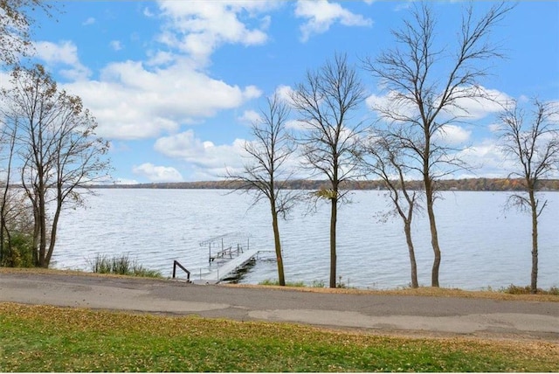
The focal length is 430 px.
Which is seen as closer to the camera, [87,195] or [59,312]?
[59,312]

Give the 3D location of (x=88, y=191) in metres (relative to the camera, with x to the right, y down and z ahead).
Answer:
(-10.33, 0.26, 23.45)

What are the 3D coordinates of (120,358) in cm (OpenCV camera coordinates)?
(-244, 263, 664)

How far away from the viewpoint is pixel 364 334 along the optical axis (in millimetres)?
9242

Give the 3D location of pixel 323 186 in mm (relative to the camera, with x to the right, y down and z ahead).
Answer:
(2213, -22, 21734)

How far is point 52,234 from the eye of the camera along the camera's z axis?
2212cm

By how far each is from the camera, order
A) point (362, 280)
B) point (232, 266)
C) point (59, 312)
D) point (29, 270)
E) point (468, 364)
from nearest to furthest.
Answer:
point (468, 364) → point (59, 312) → point (29, 270) → point (362, 280) → point (232, 266)

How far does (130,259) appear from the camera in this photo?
3503cm

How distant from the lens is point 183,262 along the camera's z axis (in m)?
37.4

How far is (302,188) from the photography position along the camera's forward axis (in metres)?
23.0

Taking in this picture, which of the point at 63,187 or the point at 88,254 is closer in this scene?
the point at 63,187

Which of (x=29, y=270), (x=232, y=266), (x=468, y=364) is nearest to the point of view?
(x=468, y=364)

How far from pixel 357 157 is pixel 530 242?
39.7m

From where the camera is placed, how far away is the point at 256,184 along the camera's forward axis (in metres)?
21.0

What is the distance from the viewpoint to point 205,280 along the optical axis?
23797 mm

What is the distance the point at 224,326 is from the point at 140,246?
3823 cm

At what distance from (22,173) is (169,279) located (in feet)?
37.8

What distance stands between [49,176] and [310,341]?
760 inches

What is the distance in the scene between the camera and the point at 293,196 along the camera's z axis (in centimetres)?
2156

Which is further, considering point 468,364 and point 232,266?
point 232,266

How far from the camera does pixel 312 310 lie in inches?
452

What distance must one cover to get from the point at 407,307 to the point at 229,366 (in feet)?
23.2

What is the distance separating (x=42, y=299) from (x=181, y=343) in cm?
672
